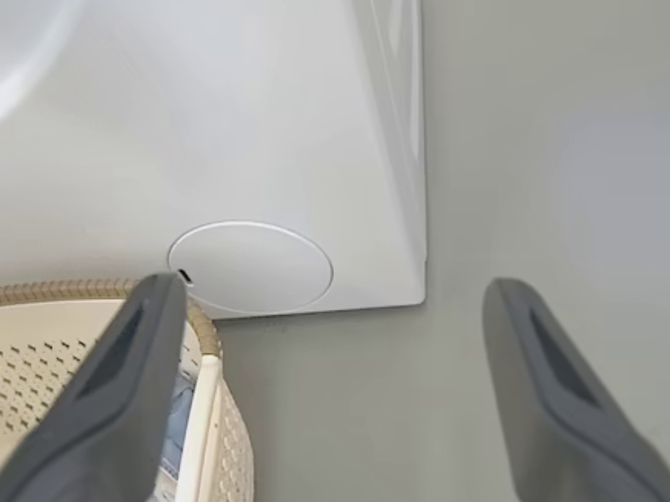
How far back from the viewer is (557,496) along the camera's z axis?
0.08 meters

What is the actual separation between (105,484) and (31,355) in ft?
1.43

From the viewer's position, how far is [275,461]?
0.48m

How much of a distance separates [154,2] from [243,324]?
0.28 m

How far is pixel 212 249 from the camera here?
457 mm

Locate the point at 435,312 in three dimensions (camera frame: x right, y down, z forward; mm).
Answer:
(64, 40, 516)

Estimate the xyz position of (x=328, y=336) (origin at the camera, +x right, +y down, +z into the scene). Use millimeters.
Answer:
(-7, 57, 523)

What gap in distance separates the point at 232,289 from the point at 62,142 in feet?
0.50

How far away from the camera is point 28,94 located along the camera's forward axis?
0.36 meters

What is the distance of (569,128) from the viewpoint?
58.3cm

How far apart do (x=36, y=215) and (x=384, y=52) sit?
8.85 inches

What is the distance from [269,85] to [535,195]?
275mm

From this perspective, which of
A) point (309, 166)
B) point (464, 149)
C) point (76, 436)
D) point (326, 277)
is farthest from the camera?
point (464, 149)

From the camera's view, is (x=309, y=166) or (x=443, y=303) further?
(x=443, y=303)

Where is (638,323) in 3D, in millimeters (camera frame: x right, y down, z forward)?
(183, 43, 480)

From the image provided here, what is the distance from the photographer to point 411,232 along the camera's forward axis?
440mm

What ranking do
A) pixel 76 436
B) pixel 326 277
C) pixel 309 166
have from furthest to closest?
1. pixel 326 277
2. pixel 309 166
3. pixel 76 436

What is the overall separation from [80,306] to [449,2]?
454 millimetres

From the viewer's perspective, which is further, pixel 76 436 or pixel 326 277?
pixel 326 277

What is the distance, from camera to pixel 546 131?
586 millimetres

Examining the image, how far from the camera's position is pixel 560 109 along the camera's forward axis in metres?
0.60

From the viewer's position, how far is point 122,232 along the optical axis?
17.69 inches
